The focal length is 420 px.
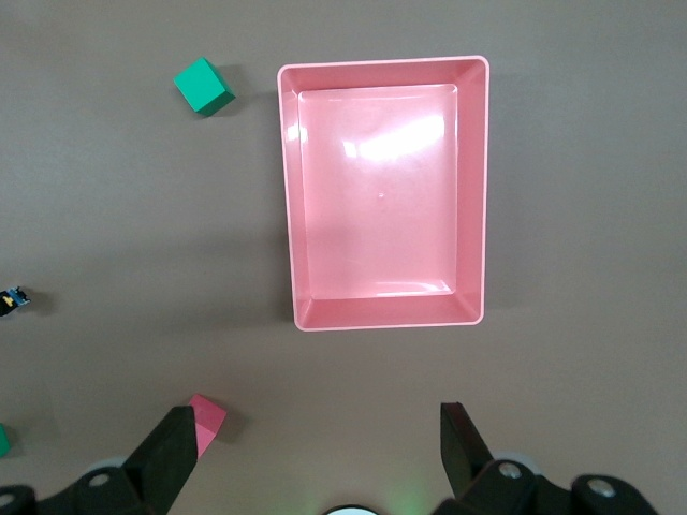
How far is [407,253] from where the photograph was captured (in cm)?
60.9

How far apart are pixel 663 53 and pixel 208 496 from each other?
0.958 meters

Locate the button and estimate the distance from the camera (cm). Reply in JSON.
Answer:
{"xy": [11, 303], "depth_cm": 60.9}

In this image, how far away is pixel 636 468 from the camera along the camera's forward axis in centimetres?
67.9

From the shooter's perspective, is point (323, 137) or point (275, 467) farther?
point (275, 467)

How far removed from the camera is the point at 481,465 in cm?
11.2

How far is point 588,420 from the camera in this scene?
662mm

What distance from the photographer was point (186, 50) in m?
0.559

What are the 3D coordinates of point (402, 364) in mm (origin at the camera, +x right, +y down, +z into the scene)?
(87, 164, 648)

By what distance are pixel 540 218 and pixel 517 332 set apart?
175 millimetres

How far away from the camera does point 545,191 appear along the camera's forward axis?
58.8cm

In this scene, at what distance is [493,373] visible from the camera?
0.648 metres

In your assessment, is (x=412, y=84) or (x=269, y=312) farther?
(x=269, y=312)

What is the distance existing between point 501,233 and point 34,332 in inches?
28.91

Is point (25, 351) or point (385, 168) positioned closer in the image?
point (385, 168)

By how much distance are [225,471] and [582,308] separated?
2.070ft

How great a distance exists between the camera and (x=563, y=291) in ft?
2.026

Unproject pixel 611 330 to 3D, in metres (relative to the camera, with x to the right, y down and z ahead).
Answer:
(0.406, 0.110, 0.630)
